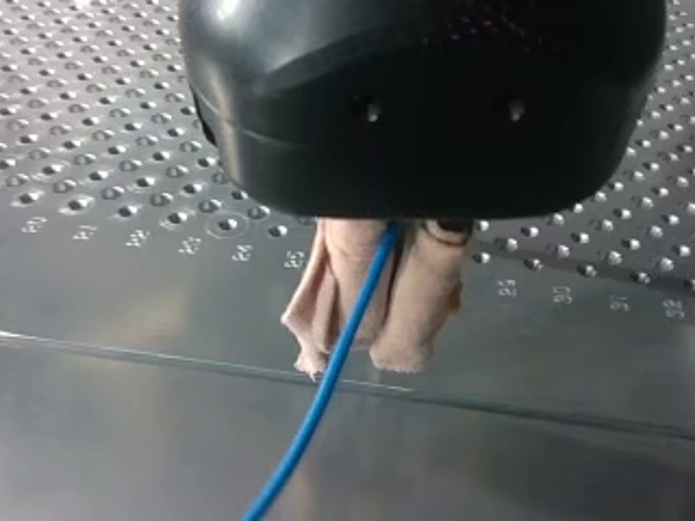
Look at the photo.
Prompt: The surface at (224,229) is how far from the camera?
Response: Around 25.9 centimeters

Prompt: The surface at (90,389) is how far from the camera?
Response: Around 19.6 centimeters

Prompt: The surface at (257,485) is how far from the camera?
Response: Around 17.7 centimeters

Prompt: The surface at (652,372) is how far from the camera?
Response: Around 21.6 centimeters

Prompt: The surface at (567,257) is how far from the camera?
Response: Around 25.7 centimeters

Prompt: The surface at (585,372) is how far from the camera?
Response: Around 21.4 centimeters

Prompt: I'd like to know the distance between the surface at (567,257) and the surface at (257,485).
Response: Around 15.0 centimeters

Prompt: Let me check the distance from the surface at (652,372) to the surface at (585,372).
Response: Around 2.3 centimeters

